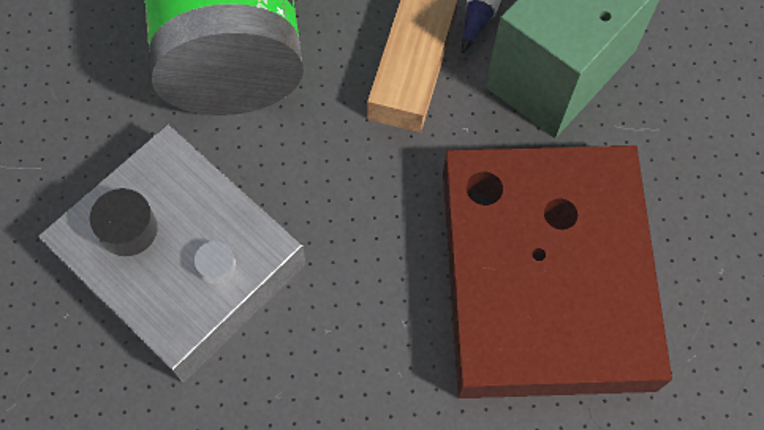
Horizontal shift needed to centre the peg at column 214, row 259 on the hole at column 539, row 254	0.141 metres
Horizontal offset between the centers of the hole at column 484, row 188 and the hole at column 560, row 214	0.036 metres
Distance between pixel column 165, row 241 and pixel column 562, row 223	0.181 metres
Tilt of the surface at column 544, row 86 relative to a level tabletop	90°
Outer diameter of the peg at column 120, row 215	0.026 metres
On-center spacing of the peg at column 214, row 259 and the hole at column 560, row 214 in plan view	0.154 metres
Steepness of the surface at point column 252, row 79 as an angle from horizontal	90°
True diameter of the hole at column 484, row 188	0.017 metres
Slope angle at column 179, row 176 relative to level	0°
